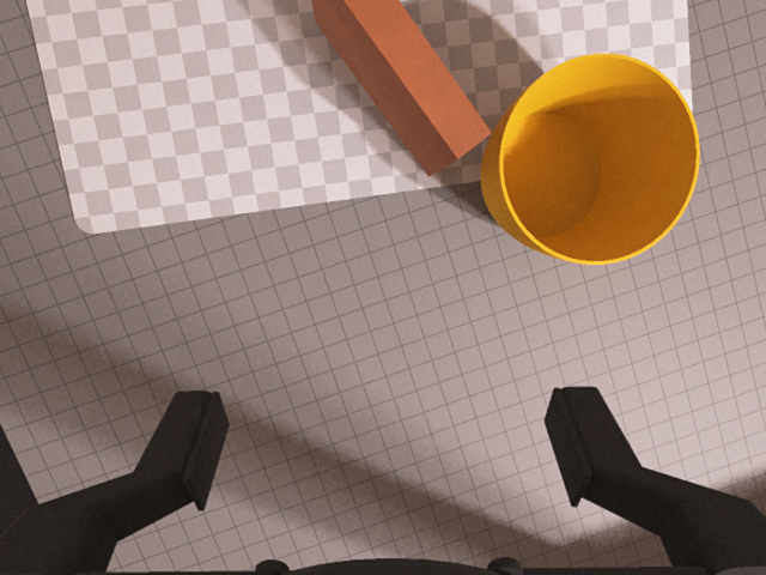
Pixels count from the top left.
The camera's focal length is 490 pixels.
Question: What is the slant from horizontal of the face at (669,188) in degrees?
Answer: 87

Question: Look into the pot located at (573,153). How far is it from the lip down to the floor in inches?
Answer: 4

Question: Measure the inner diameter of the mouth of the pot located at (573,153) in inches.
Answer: 5

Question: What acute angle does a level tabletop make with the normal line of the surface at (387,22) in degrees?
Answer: 90

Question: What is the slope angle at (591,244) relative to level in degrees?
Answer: 82

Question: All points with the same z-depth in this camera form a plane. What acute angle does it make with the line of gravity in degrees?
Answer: 82

